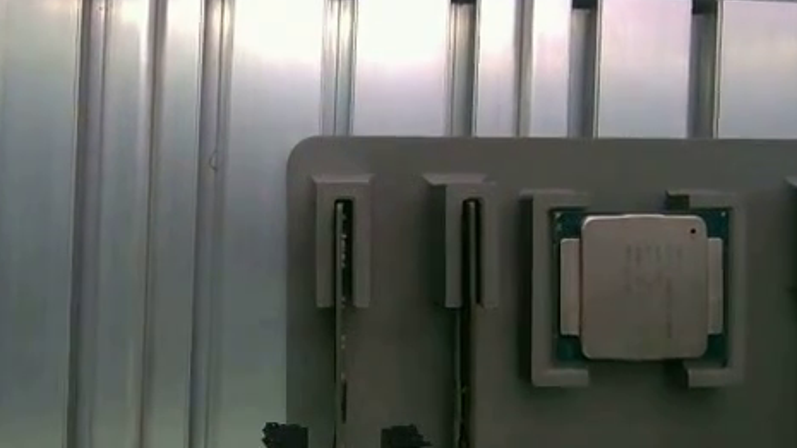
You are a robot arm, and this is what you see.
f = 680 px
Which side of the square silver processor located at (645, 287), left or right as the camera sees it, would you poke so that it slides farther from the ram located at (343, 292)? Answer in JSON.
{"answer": "left"}
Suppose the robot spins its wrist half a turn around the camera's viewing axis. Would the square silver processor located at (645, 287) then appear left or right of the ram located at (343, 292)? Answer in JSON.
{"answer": "left"}
